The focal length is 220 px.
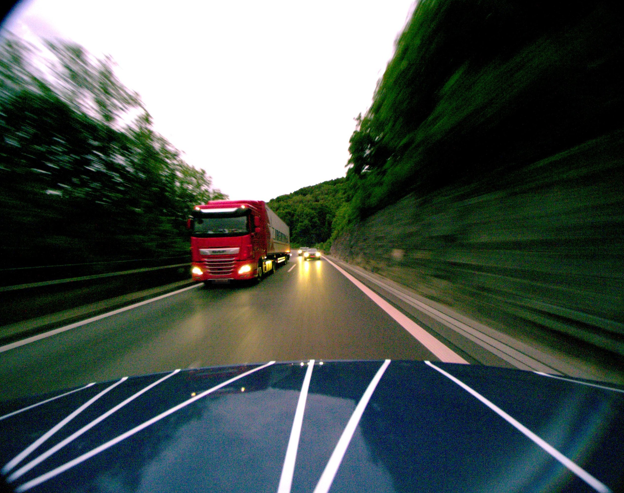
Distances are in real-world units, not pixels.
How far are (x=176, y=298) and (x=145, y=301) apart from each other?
3.05 feet

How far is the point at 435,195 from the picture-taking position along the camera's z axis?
304 inches

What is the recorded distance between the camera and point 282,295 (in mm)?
7738

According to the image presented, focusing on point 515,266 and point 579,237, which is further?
point 515,266

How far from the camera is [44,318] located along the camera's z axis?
203 inches

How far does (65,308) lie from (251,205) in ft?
21.7

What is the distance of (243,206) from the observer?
9.53 meters

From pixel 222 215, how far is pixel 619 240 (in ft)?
31.0

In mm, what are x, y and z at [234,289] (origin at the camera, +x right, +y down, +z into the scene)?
(-3266, 1790, 9408)

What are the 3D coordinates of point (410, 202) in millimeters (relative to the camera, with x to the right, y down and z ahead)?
(4362, -1946, 9886)

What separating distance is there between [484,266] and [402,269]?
382 cm

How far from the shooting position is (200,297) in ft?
26.7

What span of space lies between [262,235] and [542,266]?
31.4ft

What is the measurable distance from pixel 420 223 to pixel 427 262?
6.43ft

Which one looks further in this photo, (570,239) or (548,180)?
(548,180)

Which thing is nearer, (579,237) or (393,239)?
(579,237)

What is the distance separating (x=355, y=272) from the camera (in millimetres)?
13384

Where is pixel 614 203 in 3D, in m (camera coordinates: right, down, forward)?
(3.80, -0.54, 2.81)

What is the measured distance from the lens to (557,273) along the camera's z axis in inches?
124

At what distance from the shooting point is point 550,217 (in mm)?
3548

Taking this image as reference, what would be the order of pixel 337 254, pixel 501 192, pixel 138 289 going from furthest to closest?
1. pixel 337 254
2. pixel 138 289
3. pixel 501 192

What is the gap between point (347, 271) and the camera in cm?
1374

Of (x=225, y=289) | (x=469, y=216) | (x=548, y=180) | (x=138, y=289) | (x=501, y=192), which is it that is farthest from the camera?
(x=225, y=289)
